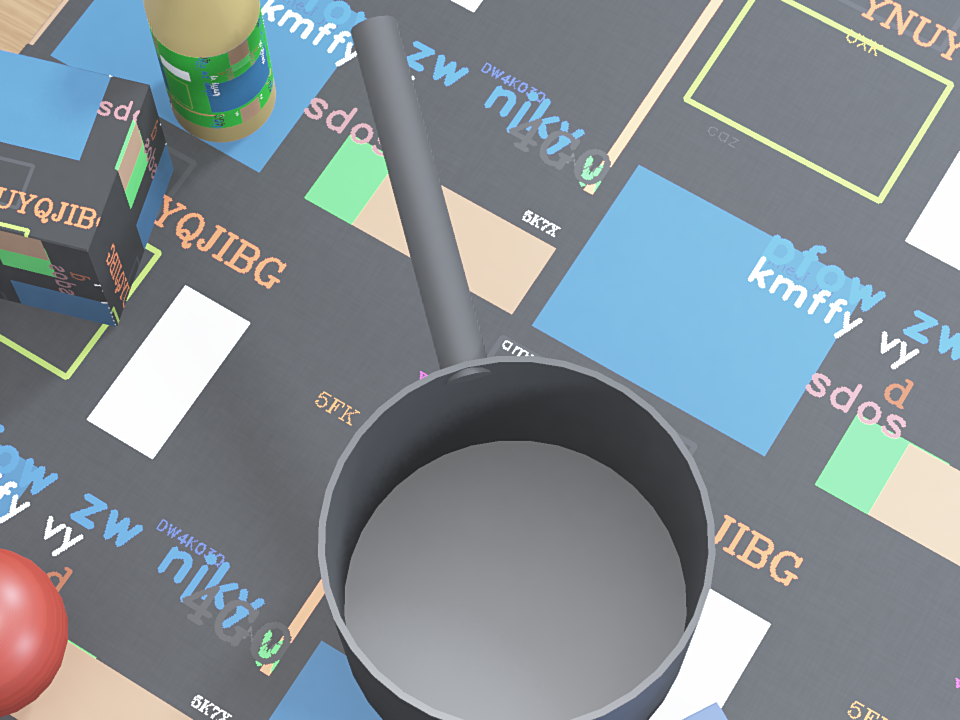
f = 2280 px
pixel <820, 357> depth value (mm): 1107
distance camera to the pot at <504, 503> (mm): 1075
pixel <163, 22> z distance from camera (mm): 1065
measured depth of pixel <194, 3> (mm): 1052
